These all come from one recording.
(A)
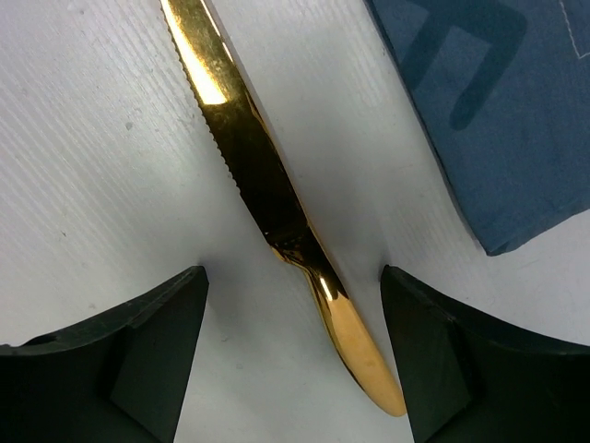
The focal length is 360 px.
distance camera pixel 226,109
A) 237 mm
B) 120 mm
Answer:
B) 120 mm
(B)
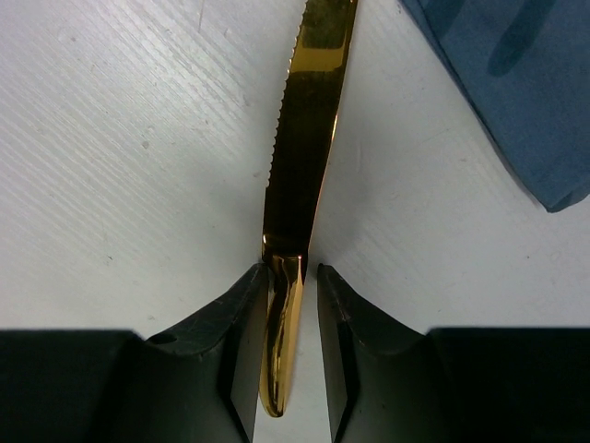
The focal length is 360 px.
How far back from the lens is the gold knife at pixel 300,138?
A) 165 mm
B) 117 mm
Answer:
B) 117 mm
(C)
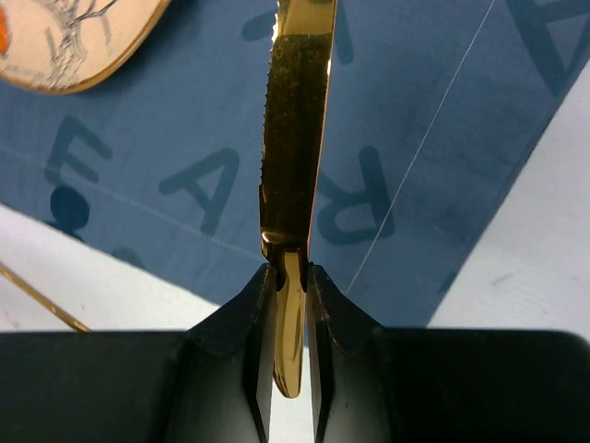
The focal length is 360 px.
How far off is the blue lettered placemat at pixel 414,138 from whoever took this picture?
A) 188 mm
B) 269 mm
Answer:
A) 188 mm
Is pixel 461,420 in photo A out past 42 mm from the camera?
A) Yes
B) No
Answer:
A) Yes
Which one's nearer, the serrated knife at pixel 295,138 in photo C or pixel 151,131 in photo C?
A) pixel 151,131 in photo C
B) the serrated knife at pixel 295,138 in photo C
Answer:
B) the serrated knife at pixel 295,138 in photo C
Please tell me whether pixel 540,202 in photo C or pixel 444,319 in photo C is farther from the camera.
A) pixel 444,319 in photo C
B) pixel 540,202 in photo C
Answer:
A) pixel 444,319 in photo C
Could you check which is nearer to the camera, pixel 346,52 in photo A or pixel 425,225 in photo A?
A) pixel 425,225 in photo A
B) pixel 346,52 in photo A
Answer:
B) pixel 346,52 in photo A
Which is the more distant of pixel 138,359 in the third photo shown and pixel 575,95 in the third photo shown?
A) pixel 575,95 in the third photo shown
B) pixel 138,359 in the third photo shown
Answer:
A) pixel 575,95 in the third photo shown
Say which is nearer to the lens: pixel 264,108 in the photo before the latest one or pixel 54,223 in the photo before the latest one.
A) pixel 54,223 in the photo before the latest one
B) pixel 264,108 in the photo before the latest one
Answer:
B) pixel 264,108 in the photo before the latest one
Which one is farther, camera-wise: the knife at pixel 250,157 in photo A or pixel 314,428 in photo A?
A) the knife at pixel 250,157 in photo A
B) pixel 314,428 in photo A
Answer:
B) pixel 314,428 in photo A
